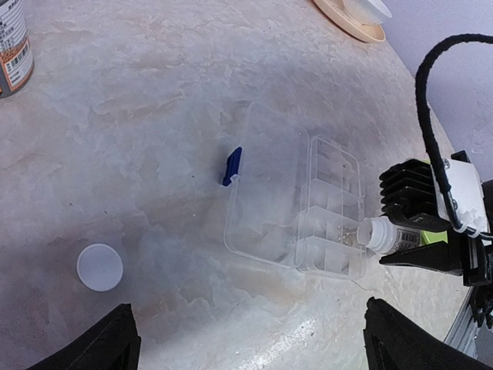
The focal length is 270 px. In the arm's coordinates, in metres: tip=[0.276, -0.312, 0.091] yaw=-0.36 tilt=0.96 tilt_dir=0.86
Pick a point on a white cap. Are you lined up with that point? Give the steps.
White cap: at (100, 265)
Spot straight below the gripper: (194, 311)
Error right in the picture ~ -0.062 m
Error up in the picture ~ 0.023 m
Picture right, in the arm's axes = (cos(yaw), sin(yaw)) = (cos(-0.36), sin(-0.36)) = (0.936, -0.352)
Picture up, in the arm's axes = (-sin(yaw), cos(yaw)) = (0.352, 0.936)
Move = error right * picture right + error up * picture up = -0.062 * (0.936, -0.352) + 0.023 * (0.352, 0.936) = (-0.050, 0.043) m
New position = tip + move = (0.276, -0.312) + (-0.050, 0.043) = (0.226, -0.269) m
Distance to move = sqrt((-0.050)**2 + 0.043**2) = 0.066 m
Lined up (within 0.02 m)? 0.066 >= 0.02, so no
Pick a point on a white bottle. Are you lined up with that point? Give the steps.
White bottle: at (386, 238)
Spot straight below the gripper: (194, 311)
Error right in the picture ~ 0.142 m
Error up in the picture ~ 0.048 m
Picture right, in the arm's axes = (cos(yaw), sin(yaw)) = (cos(-0.36), sin(-0.36)) = (0.936, -0.352)
Picture up, in the arm's axes = (-sin(yaw), cos(yaw)) = (0.352, 0.936)
Move = error right * picture right + error up * picture up = 0.142 * (0.936, -0.352) + 0.048 * (0.352, 0.936) = (0.150, -0.005) m
New position = tip + move = (0.276, -0.312) + (0.150, -0.005) = (0.426, -0.317) m
Distance to move = sqrt(0.150**2 + (-0.005)**2) = 0.150 m
Lined up (within 0.02 m)? 0.150 >= 0.02, so no
